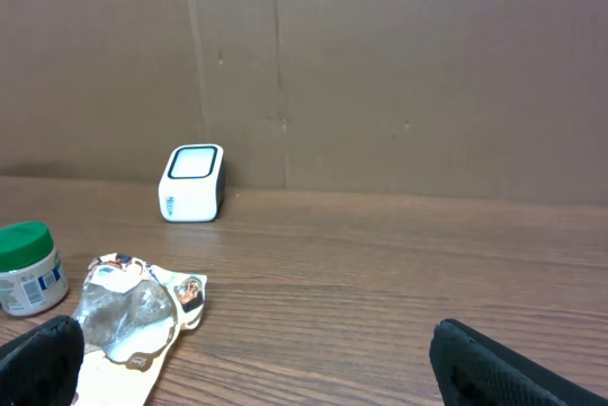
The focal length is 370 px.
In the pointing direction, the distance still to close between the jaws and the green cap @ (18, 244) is 0.247 m.
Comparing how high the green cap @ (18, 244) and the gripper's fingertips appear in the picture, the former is higher.
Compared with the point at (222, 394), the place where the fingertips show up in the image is higher.
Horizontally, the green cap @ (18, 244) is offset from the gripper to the left.
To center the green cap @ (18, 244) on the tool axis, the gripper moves 0.249 m to the left and 0.123 m down.
